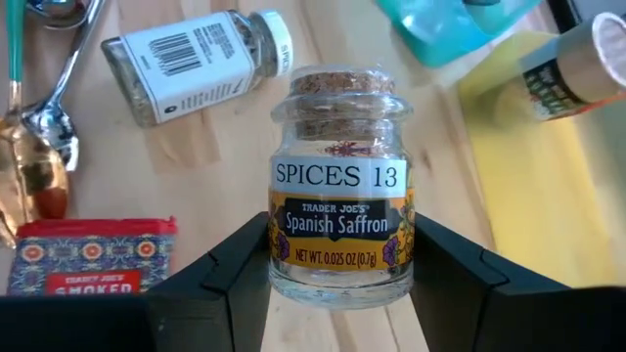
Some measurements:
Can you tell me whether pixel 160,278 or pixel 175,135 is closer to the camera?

pixel 160,278

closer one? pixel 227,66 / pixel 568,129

pixel 227,66

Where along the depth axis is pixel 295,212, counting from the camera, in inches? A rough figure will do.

3 inches

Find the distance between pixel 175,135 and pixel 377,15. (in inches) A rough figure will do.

8 inches

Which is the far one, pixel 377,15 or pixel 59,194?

pixel 377,15

